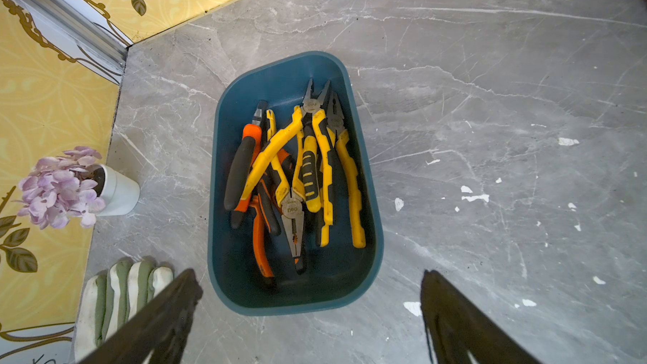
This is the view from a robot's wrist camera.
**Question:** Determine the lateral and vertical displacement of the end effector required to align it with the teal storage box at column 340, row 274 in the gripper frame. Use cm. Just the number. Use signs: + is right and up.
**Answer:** [3.6, -13.3]

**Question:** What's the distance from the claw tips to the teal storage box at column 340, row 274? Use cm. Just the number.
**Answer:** 17.1

